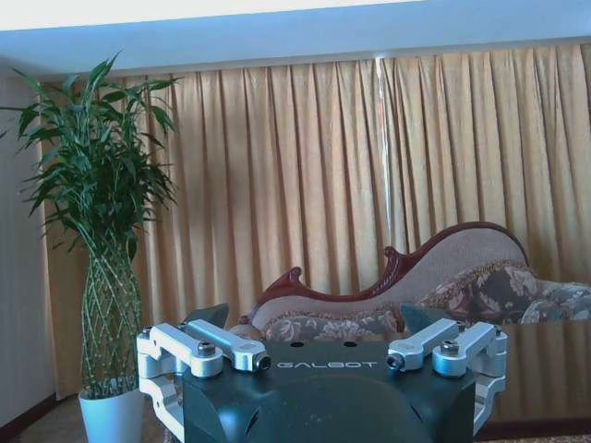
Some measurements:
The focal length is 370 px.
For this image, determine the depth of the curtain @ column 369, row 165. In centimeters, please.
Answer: 268.6
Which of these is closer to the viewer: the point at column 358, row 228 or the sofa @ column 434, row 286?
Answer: sofa @ column 434, row 286
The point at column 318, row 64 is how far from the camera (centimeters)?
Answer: 272.0
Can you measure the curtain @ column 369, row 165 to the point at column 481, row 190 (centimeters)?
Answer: 88.0
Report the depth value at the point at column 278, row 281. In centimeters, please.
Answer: 213.7
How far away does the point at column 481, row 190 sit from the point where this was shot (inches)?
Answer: 108.0
